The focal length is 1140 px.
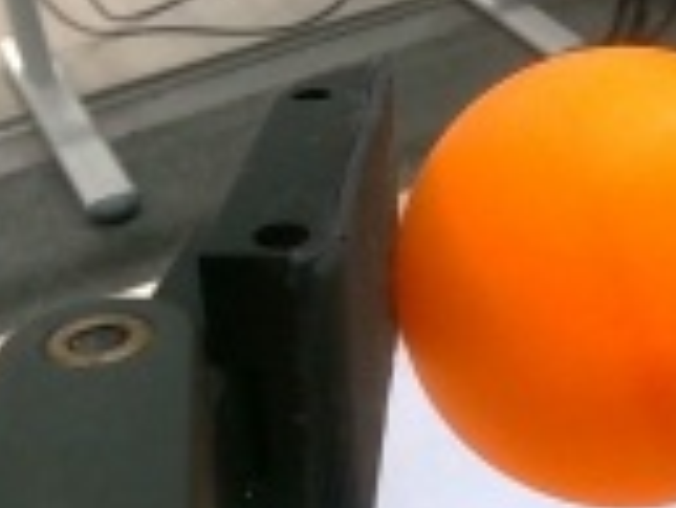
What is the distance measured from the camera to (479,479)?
1.278 feet

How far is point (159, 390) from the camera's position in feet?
0.246

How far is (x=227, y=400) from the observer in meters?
0.086

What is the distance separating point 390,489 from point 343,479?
0.309 metres

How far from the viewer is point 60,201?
67.50 inches

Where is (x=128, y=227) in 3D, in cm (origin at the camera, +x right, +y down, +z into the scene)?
(-27.9, -3.6, 165.2)

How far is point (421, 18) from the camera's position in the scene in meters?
2.087

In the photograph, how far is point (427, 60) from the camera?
197.4 centimetres

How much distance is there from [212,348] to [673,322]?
1.50 inches

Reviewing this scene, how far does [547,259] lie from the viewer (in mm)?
97

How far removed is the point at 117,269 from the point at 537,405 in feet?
4.943

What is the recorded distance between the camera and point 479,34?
2.041 metres

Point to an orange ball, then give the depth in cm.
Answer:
(626,274), 9.4 cm

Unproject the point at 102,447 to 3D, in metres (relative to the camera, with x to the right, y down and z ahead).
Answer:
(-0.013, 0.011, 0.070)
